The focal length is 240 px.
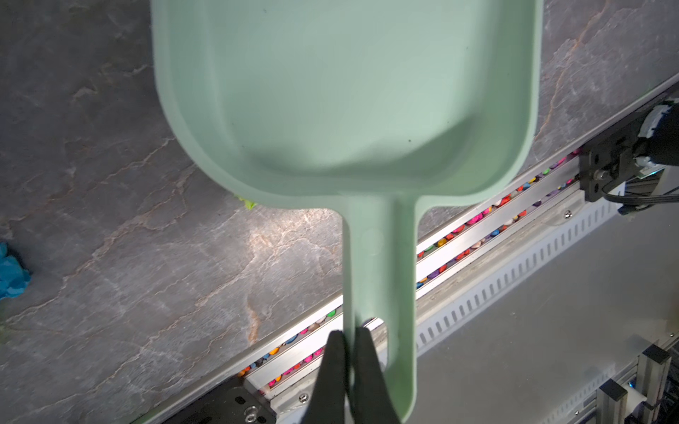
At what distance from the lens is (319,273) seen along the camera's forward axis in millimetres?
210

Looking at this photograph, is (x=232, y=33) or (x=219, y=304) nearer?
(x=232, y=33)

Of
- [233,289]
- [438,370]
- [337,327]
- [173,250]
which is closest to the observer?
[173,250]

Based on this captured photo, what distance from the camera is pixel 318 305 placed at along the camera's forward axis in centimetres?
22.1

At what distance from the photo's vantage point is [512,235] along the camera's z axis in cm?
27.1

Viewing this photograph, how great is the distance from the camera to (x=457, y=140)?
4.60 inches

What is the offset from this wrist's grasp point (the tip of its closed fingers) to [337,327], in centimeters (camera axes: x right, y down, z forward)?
(-0.5, 6.0, 14.3)

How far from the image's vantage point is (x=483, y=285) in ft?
0.909

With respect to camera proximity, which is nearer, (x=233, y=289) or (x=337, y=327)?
(x=233, y=289)

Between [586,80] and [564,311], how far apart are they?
293 millimetres

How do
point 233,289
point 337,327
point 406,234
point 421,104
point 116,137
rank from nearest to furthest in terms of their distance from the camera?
point 406,234
point 421,104
point 116,137
point 233,289
point 337,327

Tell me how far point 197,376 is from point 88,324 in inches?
3.84

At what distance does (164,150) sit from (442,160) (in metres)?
0.166

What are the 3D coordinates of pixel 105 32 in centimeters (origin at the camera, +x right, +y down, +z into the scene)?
(-12.8, -8.8, 12.8)

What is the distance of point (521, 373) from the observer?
0.361 m

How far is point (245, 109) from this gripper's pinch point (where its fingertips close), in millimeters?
99

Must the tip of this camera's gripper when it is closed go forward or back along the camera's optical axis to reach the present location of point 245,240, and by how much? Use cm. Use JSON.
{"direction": "forward", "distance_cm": 8.8}

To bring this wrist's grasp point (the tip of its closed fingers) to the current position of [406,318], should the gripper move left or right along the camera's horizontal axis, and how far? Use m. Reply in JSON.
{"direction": "right", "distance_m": 0.025}

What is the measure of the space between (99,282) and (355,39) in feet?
0.710

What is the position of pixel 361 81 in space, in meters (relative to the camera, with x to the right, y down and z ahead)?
(0.008, -0.054, 0.107)

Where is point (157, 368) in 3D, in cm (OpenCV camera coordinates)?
(-15.2, 12.2, 19.4)

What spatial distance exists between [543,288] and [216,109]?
1.326 feet

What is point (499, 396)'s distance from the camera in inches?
14.26

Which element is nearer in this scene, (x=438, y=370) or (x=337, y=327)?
(x=337, y=327)

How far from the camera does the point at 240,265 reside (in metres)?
0.187

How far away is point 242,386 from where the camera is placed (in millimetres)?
231

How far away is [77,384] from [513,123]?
0.325 meters
